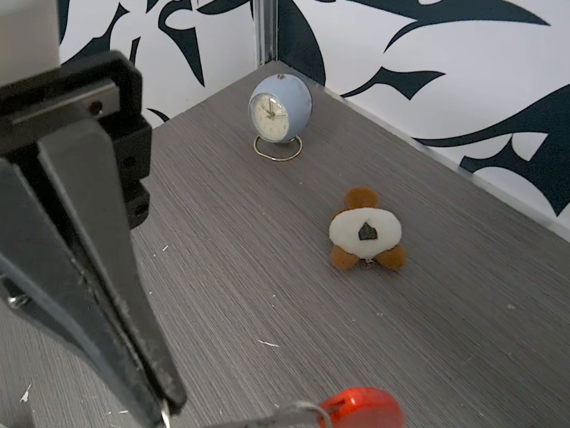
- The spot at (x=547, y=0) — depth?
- 18.2 inches
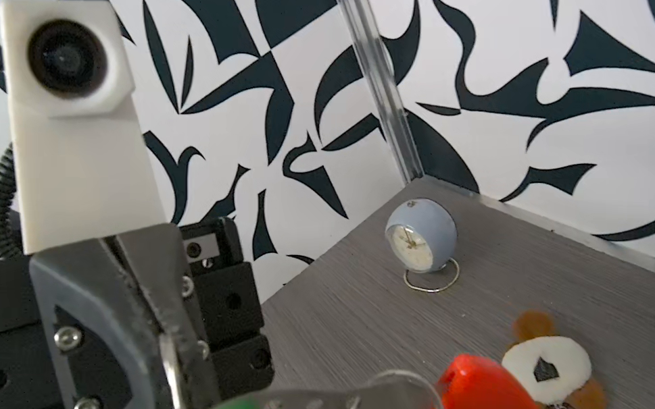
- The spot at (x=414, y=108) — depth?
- 30.3 inches
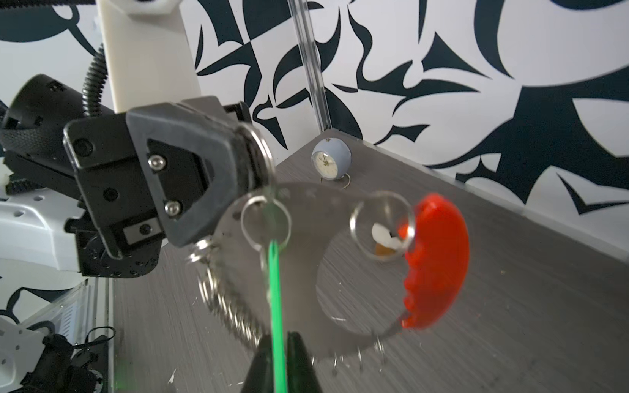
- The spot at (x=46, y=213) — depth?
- 7.4 inches
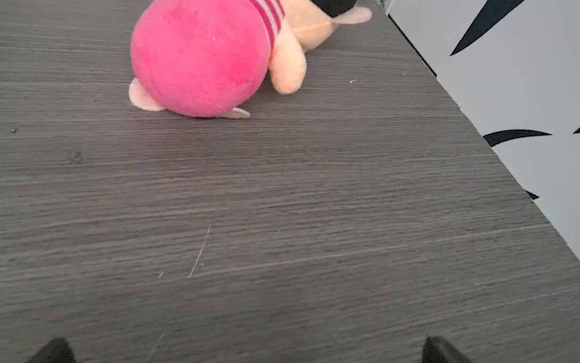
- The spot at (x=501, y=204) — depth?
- 10.5 inches
